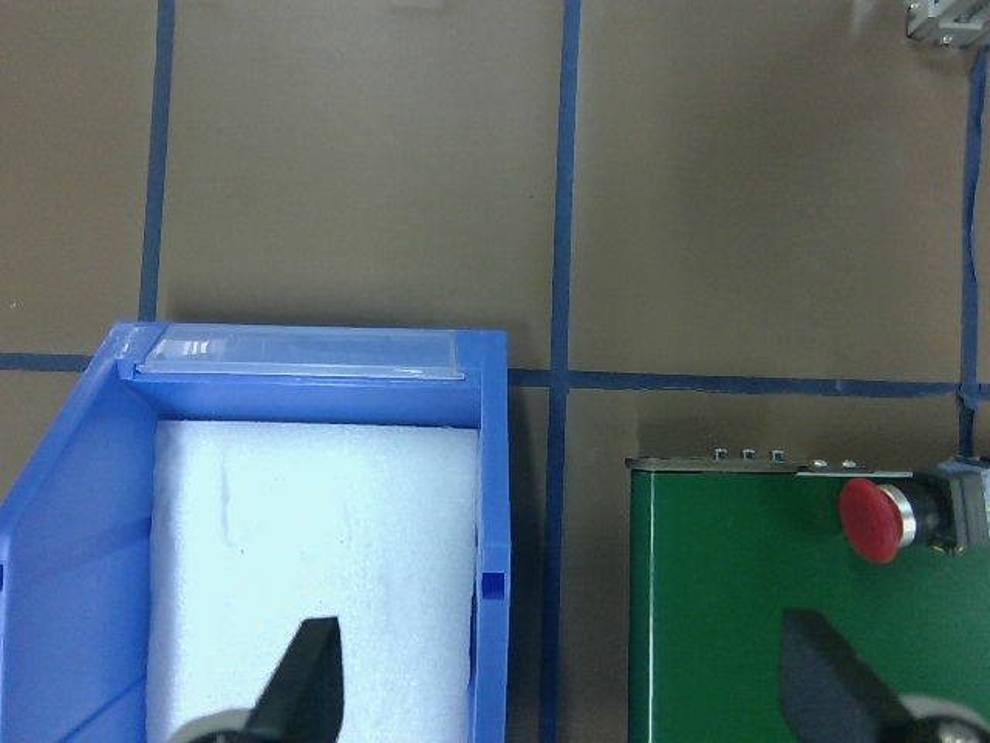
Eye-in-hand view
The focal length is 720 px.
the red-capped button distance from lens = 0.335 metres.
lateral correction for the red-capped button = Right.
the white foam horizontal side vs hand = Left.
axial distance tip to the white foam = 0.215 metres.
